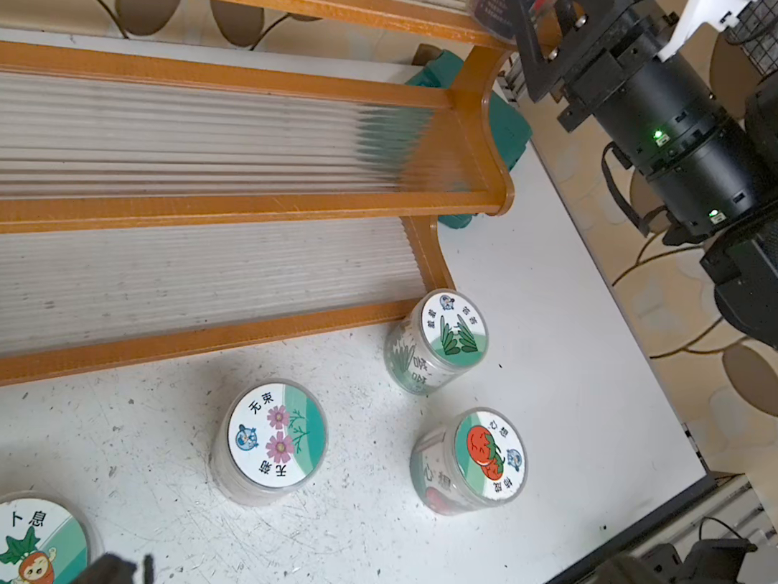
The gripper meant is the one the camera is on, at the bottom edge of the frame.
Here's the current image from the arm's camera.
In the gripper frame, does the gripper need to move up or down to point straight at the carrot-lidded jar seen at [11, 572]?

down

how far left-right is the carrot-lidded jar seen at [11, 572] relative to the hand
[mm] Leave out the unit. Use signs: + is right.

-209

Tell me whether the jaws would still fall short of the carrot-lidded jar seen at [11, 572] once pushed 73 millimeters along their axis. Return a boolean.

True

